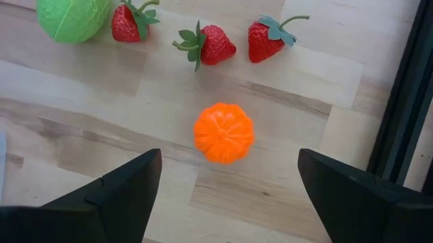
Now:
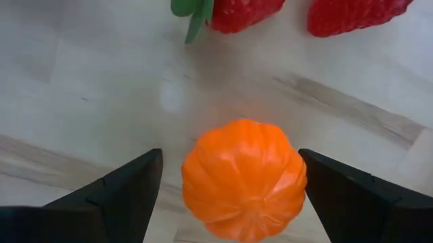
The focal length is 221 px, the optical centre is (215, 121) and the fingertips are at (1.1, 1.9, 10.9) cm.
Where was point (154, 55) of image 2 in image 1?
[180, 79]
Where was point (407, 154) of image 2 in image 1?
[327, 122]
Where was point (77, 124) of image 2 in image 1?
[145, 115]
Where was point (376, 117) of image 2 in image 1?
[300, 100]
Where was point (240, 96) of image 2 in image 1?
[223, 96]
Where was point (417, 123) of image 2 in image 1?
[325, 102]
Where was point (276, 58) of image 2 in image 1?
[238, 75]
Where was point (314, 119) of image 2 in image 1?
[264, 105]
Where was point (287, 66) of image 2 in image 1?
[245, 78]
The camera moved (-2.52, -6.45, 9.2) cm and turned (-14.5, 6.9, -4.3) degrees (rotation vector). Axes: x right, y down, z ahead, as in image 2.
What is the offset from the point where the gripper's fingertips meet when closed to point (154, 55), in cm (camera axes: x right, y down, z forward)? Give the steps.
In image 1: (180, 79)
Lens distortion: small
Corrected for the turn = (180, 79) rotated by (14.5, -6.9, 4.3) degrees = (153, 11)
Shift in y = 11 - 55 = -44 px
Pixels from centre = 11 - 121 = -110 px
Depth = (focal length * move down - pixels from centre * move ahead) / shift = (221 * (-6.45) - (-110) * 9.2) / (-44) = (-1425.45 - (-1012)) / (-44) = -413.45 / (-44) = 9.4 cm
Right of the camera = (x - centre x) * depth / focal length = (154 - 215) * 9.4 / 221 = -2.6 cm
Down from the camera = (y - centre y) * depth / focal length = (55 - 121) * 9.4 / 221 = -2.8 cm
From the fingertips = (right, down, depth) - fingertips = (-2.6, -2.8, 9.4) - (1.1, 1.9, 10.9) = (-3.7, -4.7, -1.5) cm
Would closing now pinch that exact spot? no
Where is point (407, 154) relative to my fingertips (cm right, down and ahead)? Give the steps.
In image 1: (327, 122)
Lens distortion: small
Corrected for the turn = (327, 122) rotated by (14.5, -6.9, 4.3) degrees = (299, 74)
Shift in x = 299 - 407 = -108 px
Pixels from centre = 299 - 215 = 84 px
Depth = (focal length * move right - pixels from centre * move ahead) / shift = (221 * (-2.52) - 84 * 9.2) / (-108) = (-556.92 - 772.8) / (-108) = -1329.72 / (-108) = 12.3 cm
Right of the camera = (x - centre x) * depth / focal length = (407 - 215) * 12.3 / 221 = 10.7 cm
Down from the camera = (y - centre y) * depth / focal length = (154 - 121) * 12.3 / 221 = 1.8 cm
From the fingertips = (right, down, depth) - fingertips = (10.7, 1.8, 12.3) - (1.1, 1.9, 10.9) = (9.6, -0.1, 1.4) cm
Would closing now pinch that exact spot? no
